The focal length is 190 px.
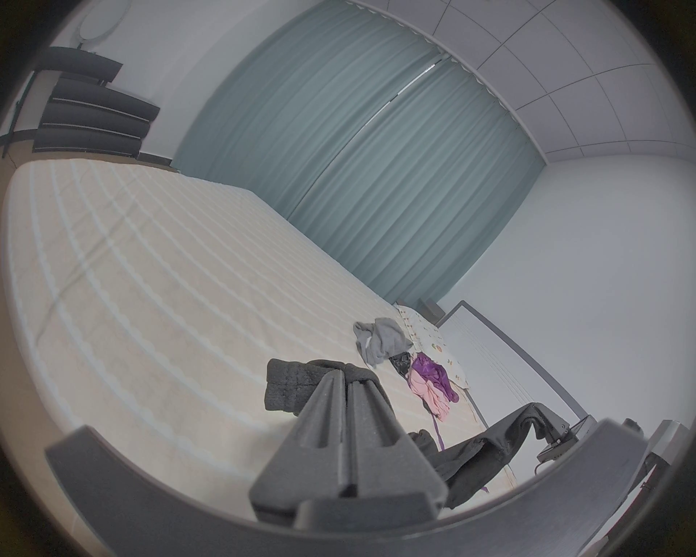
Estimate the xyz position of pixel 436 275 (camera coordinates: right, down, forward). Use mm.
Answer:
(901, -25, 1790)

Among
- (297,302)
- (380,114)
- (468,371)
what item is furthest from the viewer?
(380,114)

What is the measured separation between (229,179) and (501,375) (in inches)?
104.55

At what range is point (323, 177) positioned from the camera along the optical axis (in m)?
1.528

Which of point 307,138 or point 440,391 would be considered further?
point 307,138

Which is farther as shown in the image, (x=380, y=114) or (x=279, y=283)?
(x=380, y=114)

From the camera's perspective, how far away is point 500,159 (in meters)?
1.390

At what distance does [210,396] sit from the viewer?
20.2 cm

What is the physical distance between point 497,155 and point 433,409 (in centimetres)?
228.1

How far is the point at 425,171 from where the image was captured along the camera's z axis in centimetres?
148.7

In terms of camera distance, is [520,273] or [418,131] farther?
[418,131]

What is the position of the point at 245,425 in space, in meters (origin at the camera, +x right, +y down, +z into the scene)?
(-0.145, 0.210, 0.205)

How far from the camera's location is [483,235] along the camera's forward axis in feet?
5.388

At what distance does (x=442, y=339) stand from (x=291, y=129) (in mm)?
2214

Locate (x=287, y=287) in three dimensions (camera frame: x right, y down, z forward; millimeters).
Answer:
(-196, 31, 598)

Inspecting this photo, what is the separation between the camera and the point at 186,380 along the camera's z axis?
0.192 meters

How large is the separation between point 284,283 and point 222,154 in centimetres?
181.4

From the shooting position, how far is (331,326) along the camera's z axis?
0.606 meters

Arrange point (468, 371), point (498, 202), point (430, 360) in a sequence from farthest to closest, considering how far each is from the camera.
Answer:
1. point (498, 202)
2. point (468, 371)
3. point (430, 360)

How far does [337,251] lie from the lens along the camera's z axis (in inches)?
68.00

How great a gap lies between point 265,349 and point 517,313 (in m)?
1.486

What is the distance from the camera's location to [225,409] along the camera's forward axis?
0.203m

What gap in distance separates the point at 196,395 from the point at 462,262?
6.899ft
